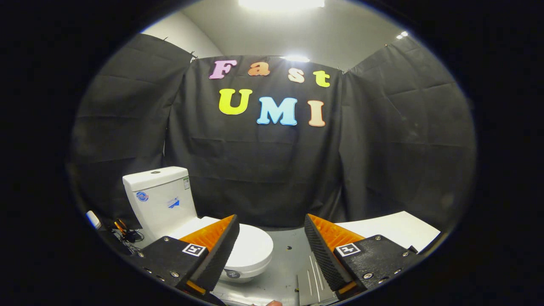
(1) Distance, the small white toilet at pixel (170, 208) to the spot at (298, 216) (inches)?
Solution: Looks like 44.1 inches.
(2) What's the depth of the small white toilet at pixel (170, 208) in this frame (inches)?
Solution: Roughly 18.3 inches from the viewpoint.
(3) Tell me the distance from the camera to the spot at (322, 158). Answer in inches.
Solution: Close to 46.9 inches.
